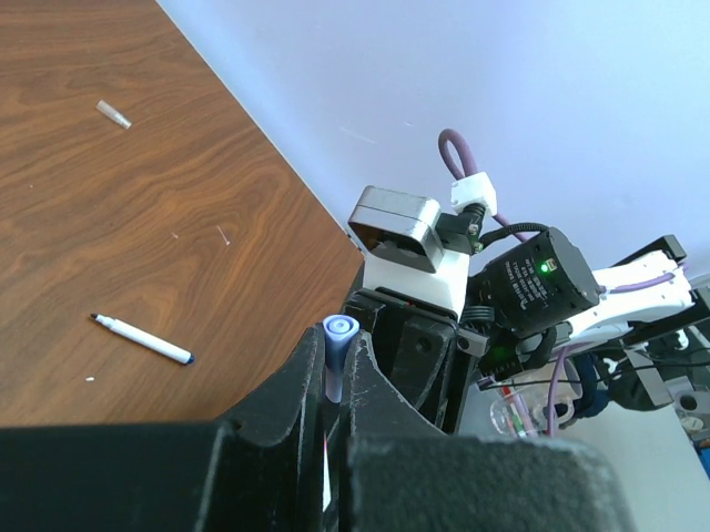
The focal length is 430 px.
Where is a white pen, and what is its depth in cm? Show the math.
Position in the image: (112, 324)
Edge pixels: (91, 315), (193, 361)
Size in pixels = sqrt((193 - 91)^2 + (361 - 315)^2) = 112 px
Actual size ≈ 8.6 cm
Distance = focal length * actual size / size in pixels = 430 * 8.6 / 112 = 33.0 cm
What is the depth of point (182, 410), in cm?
34.7
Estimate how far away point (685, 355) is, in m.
0.71
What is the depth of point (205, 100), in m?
0.57
